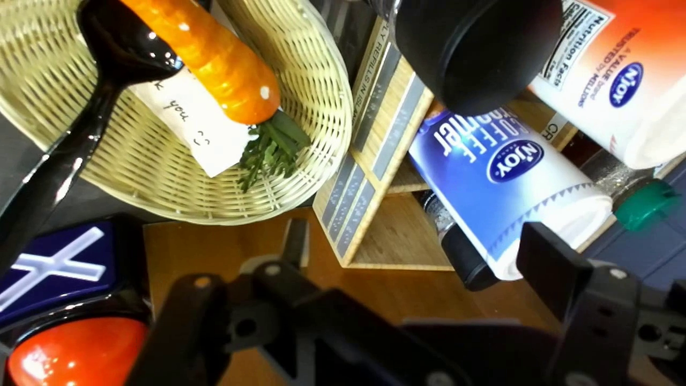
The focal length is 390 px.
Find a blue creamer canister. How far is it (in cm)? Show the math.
Position in the image: (498, 184)
Edge pixels: (454, 217), (552, 147)
Span in the image = sqrt((552 - 454)**2 + (217 - 147)**2) = 120 px
True span ~ 7.1 cm
Depth = focal length * true span / span in the image = 390 * 7.1 / 120 = 23.1 cm
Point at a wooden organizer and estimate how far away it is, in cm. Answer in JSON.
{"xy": [396, 236], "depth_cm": 41.4}
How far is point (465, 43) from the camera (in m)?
0.16
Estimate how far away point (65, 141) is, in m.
0.21
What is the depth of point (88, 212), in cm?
31.6
